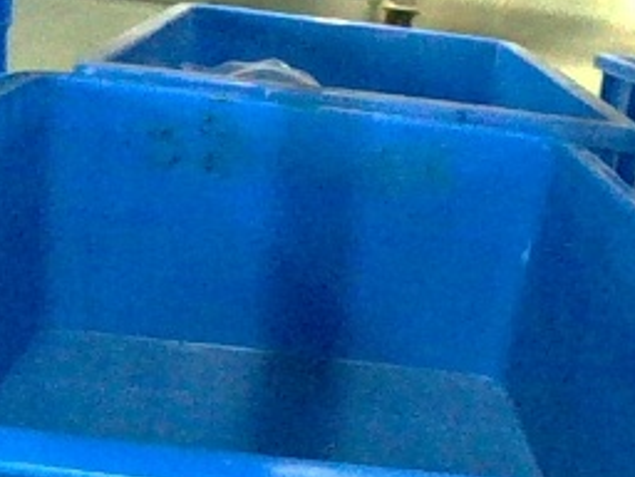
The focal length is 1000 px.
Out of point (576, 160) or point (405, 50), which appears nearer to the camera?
point (576, 160)

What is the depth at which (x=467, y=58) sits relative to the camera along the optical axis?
1037mm

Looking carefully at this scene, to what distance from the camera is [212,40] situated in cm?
100.7

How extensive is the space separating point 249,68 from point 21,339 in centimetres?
36.6

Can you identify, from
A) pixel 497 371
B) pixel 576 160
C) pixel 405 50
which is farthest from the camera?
pixel 405 50

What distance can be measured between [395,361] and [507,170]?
0.445 feet

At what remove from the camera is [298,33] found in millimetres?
1017

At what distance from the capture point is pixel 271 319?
61.6cm

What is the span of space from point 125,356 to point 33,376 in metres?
0.057

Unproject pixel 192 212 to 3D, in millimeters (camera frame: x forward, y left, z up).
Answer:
(599, 74, 14)

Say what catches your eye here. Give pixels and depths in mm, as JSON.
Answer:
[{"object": "deep blue container", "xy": [249, 346], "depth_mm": 619}]

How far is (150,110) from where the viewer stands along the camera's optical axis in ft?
1.916

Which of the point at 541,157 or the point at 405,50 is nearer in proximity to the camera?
the point at 541,157

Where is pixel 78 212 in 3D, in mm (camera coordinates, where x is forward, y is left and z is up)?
(593, 140, 14)

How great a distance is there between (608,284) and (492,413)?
15.1cm

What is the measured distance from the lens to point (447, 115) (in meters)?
0.600

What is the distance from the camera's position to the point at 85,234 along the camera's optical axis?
1.960 ft

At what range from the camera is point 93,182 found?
0.590 m
